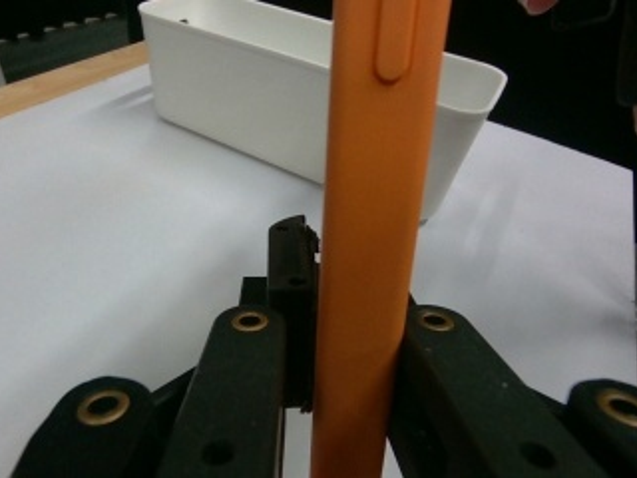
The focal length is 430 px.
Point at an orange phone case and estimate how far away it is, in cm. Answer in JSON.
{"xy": [389, 30], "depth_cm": 5.1}
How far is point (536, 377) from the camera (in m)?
0.236
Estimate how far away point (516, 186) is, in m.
0.377
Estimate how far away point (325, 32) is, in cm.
36.0
